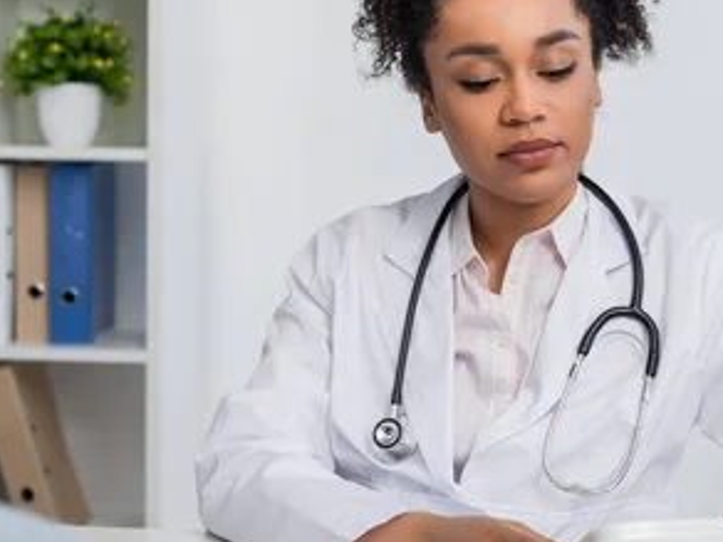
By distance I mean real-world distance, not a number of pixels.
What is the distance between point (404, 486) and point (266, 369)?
0.62 feet

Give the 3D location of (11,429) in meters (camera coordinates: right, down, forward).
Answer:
(-0.62, 0.28, 3.28)

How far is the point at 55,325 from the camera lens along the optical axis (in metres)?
3.26

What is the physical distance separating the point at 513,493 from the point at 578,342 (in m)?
0.17

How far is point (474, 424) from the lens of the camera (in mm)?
1911

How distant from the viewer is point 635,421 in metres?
1.85

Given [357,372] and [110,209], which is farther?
[110,209]

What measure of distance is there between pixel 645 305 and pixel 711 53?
143cm

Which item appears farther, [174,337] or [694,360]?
[174,337]

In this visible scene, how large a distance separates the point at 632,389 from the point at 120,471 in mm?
1823

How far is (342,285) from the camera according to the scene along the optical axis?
1.98 meters

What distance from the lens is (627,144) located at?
3.25 m

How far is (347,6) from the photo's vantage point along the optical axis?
3341 mm

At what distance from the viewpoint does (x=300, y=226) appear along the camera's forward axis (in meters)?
3.38

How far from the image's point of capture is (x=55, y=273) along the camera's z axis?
3258 millimetres

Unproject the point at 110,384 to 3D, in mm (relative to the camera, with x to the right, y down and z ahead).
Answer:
(-477, 216, 3516)

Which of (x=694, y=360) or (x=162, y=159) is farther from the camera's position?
(x=162, y=159)

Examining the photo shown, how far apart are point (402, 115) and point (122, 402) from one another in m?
0.77

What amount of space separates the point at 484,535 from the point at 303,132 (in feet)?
6.22

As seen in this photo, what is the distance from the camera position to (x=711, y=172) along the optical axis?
324 cm

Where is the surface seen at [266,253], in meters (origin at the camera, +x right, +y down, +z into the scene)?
(-0.18, -0.03, 3.39)
